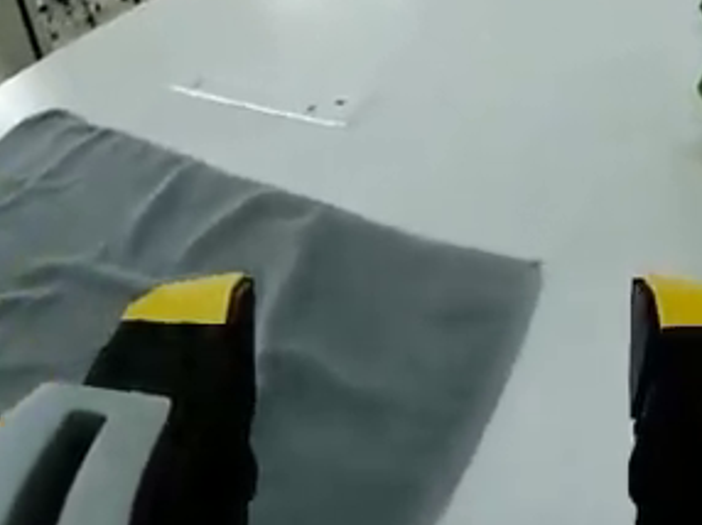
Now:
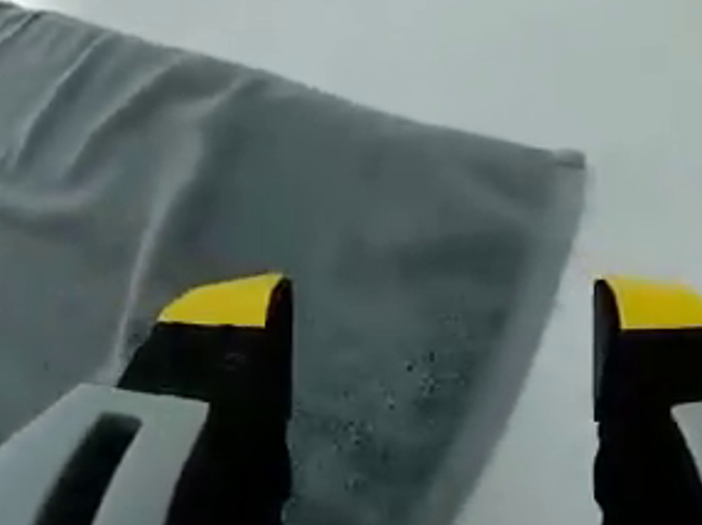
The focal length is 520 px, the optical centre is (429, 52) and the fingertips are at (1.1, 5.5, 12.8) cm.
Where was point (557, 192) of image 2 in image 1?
[521, 290]
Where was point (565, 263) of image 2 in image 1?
[522, 341]
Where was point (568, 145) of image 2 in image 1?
[530, 256]
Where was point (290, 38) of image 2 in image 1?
[344, 182]
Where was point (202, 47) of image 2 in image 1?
[271, 181]
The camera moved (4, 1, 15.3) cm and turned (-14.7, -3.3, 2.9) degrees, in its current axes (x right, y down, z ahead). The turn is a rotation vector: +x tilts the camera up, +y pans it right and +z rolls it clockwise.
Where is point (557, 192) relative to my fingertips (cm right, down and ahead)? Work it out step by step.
Same point in image 1: (521, 290)
Lens distortion: too large to triangulate
Depth ~ 19.6 cm
Right of the camera ~ 5.1 cm
Down from the camera ~ 5.5 cm
Offset = (right, down, depth) - fingertips = (5.1, 5.5, 19.6) - (1.1, 5.5, 12.8) = (4.0, 0.0, 6.8) cm
Between the fingers? no
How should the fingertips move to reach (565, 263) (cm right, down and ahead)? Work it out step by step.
Same point in image 1: (522, 341)
Lens distortion: too large to triangulate
Depth ~ 17.2 cm
Right of the camera ~ 4.9 cm
Down from the camera ~ 7.6 cm
Offset = (right, down, depth) - fingertips = (4.9, 7.6, 17.2) - (1.1, 5.5, 12.8) = (3.8, 2.1, 4.4) cm
Between the fingers? no
